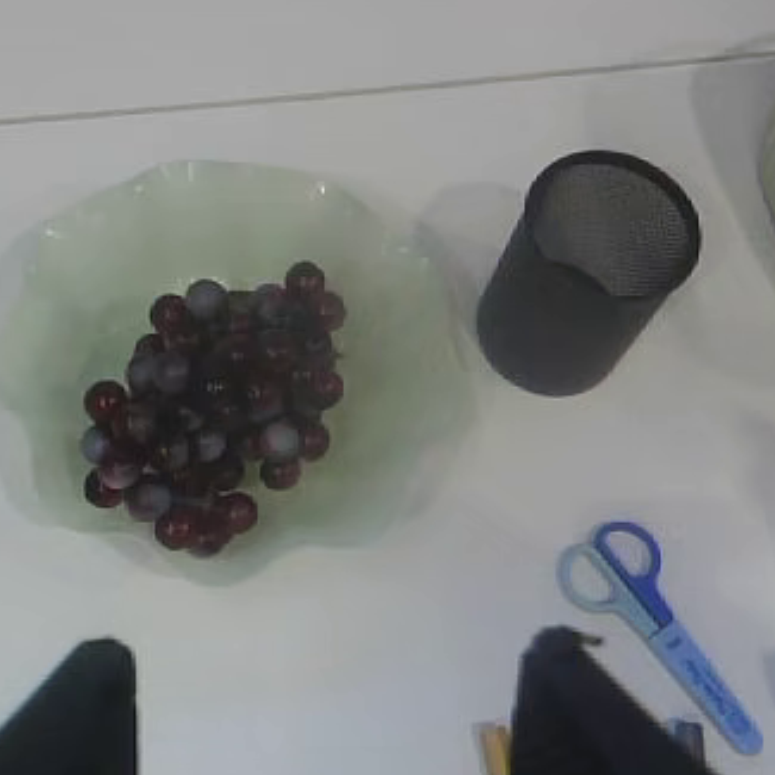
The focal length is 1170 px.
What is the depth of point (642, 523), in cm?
59.7
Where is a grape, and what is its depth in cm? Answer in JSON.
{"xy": [106, 399], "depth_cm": 49.9}
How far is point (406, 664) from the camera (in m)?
0.552
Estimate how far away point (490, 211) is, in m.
0.668
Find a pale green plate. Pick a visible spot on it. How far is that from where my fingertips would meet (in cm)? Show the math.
Where the fingertips would meet: at (328, 717), depth ≈ 12.0 cm
Pale green plate: at (234, 222), depth ≈ 60.7 cm
Forward = object depth - fingertip depth = 60.7 - 12.0 = 48.7 cm
Right of the fingertips ≈ -4.0 cm
Down from the fingertips ≈ -12.8 cm
Straight-line distance = sqrt(forward^2 + right^2 + down^2) = sqrt(48.7^2 + (-4.0)^2 + (-12.8)^2) = 50.5 cm
